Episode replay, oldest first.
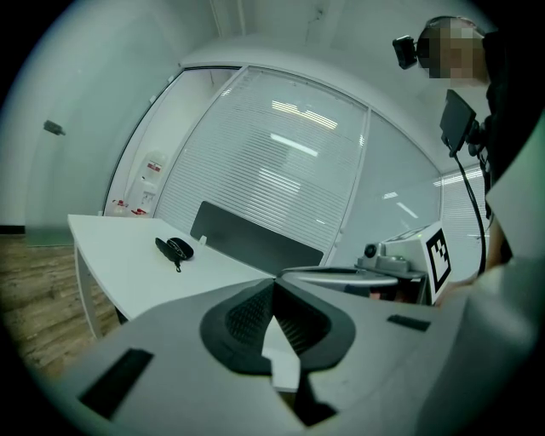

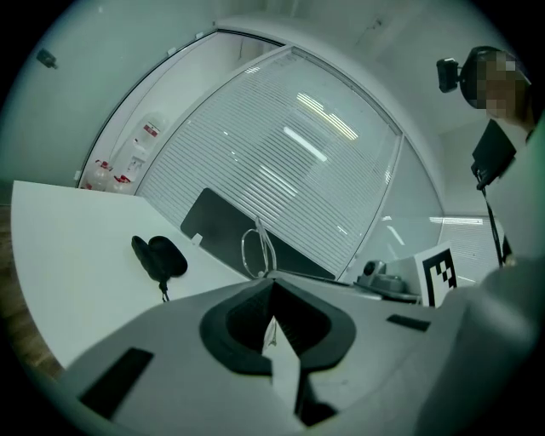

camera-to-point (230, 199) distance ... 55.4 centimeters
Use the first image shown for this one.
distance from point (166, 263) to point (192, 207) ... 43.4 centimeters
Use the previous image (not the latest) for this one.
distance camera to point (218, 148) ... 75.3 centimeters
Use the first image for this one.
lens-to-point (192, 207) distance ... 72.4 centimeters
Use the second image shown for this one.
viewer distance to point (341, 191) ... 62.9 centimeters
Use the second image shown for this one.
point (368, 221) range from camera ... 65.1 centimeters
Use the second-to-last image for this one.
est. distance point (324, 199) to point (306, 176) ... 18.0 centimeters
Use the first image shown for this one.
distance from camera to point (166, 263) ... 36.9 centimeters
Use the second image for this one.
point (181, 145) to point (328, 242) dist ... 88.7 centimeters
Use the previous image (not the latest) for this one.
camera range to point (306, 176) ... 75.0 centimeters
